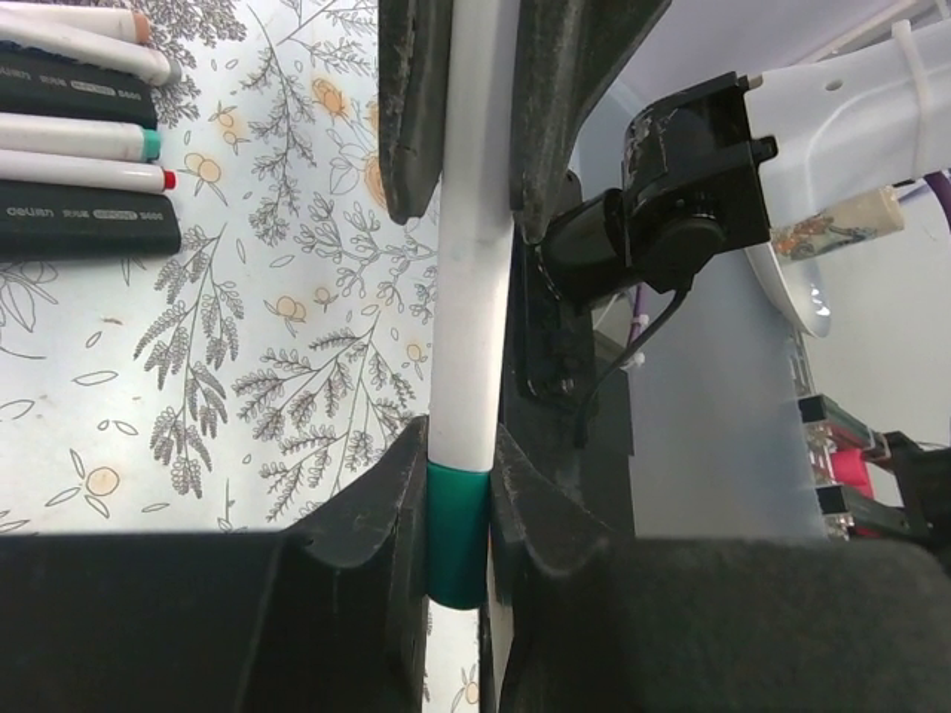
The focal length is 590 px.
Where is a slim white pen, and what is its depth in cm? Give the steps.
Position in the image: (40, 134)
Edge pixels: (77, 157), (81, 118)
Span in pixels = √((81 - 77)² + (157 - 118)²) = 39 px
Real span ≈ 1.3 cm
Depth = focal length · real span / span in pixels = 590 · 1.3 / 39 = 19.7 cm
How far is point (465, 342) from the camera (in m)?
0.100
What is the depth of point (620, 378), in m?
0.422
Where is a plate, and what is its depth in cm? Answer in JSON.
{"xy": [791, 282], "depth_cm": 71.9}
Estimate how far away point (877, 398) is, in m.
1.813
